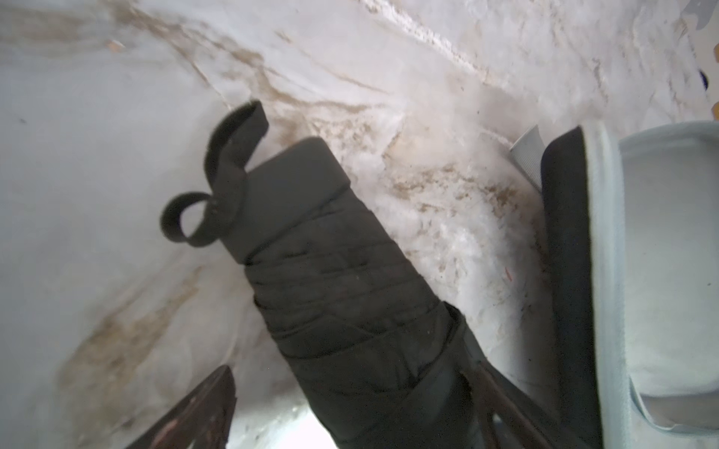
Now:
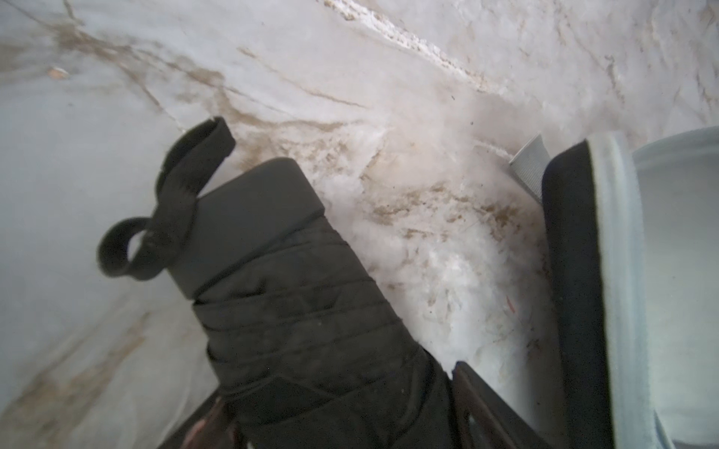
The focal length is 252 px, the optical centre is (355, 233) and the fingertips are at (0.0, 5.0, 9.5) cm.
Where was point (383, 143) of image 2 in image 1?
[402, 126]
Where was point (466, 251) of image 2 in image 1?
[471, 226]
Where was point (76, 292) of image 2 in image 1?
[136, 247]
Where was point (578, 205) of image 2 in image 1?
[573, 177]
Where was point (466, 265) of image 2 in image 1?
[471, 237]
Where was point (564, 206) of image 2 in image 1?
[561, 179]
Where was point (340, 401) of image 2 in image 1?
[379, 338]
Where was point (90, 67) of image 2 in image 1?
[144, 42]
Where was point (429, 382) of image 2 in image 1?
[452, 326]
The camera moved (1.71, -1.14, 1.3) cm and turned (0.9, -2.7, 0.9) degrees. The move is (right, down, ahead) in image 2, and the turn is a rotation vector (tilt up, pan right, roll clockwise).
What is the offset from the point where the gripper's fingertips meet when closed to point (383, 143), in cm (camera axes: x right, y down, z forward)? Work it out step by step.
In image 1: (402, 126)
Lens distortion: small
Corrected for the turn = (402, 126) rotated by (-0.9, 2.7, -0.9) degrees = (412, 129)
Parallax in x = 412 - 383 = 29 px
Pixels from centre = 412 - 355 = 57 px
Depth = (focal length * move right - pixels from centre * move ahead) / parallax = (252 * 1.71 - 57 * 1.3) / 29 = (430.92 - 74.1) / 29 = 356.82 / 29 = 12.3 cm
Right of the camera ~ 1.4 cm
Down from the camera ~ -4.1 cm
From the fingertips = (right, down, depth) - fingertips = (1.4, -4.1, 12.3) - (0.0, 5.0, 9.5) = (1.4, -9.1, 2.8) cm
Is that point where the fingertips would close? no
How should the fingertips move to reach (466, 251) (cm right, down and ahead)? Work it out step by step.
In image 1: (471, 226)
Lens distortion: small
Corrected for the turn = (471, 226) rotated by (-0.9, 2.7, -0.9) degrees = (486, 228)
Parallax in y = 228 - 251 = -23 px
Pixels from centre = 228 - 233 = -5 px
Depth = (focal length * move down - pixels from centre * move ahead) / parallax = (252 * (-1.14) - (-5) * 1.3) / (-23) = (-287.28 - (-6.5)) / (-23) = -280.78 / (-23) = 12.2 cm
Right of the camera = (x - centre x) * depth / focal length = (466 - 355) * 12.2 / 252 = 5.4 cm
Down from the camera = (y - centre y) * depth / focal length = (251 - 233) * 12.2 / 252 = 0.9 cm
From the fingertips = (right, down, depth) - fingertips = (5.4, 0.9, 12.2) - (0.0, 5.0, 9.5) = (5.4, -4.1, 2.7) cm
Is that point where the fingertips would close? no
